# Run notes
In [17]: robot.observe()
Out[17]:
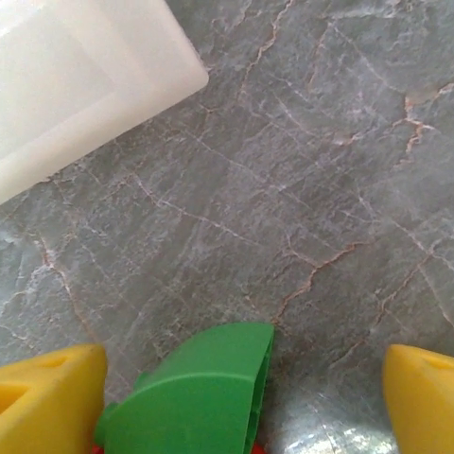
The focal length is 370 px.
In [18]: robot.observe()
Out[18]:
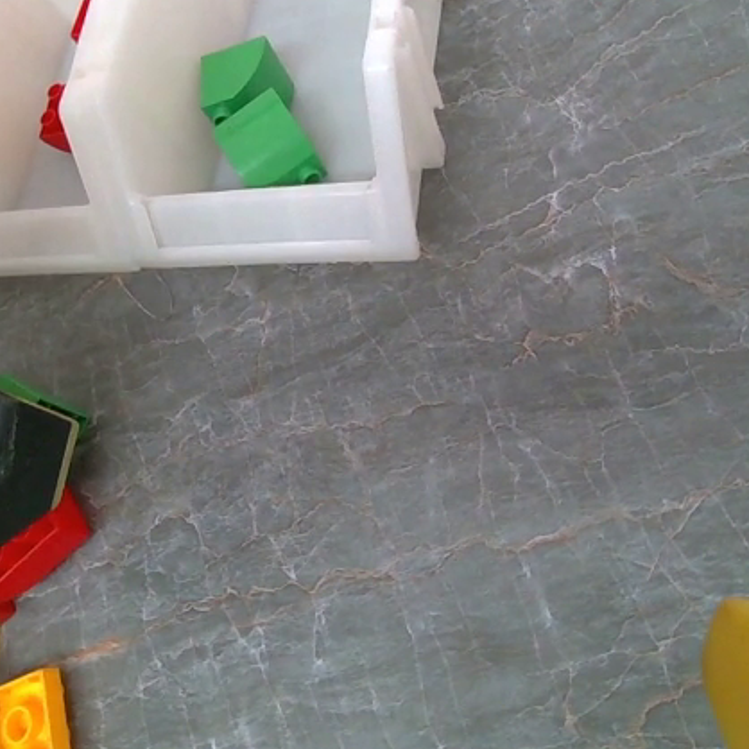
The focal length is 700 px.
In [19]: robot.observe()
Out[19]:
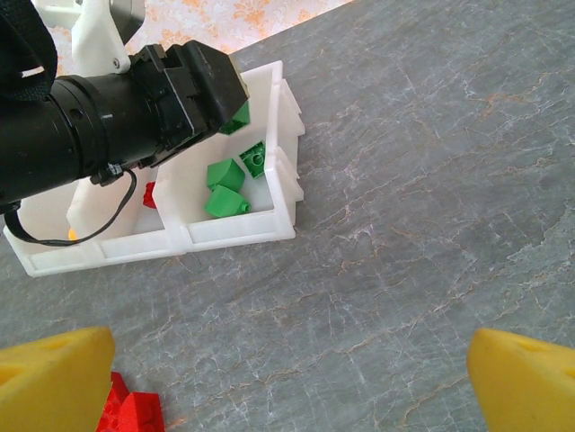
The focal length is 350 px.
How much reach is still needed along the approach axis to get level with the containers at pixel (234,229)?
22 cm

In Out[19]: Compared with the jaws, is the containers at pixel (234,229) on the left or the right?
left

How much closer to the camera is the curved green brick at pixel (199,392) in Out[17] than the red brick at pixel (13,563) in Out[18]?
20 cm

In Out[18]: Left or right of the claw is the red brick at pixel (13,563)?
left

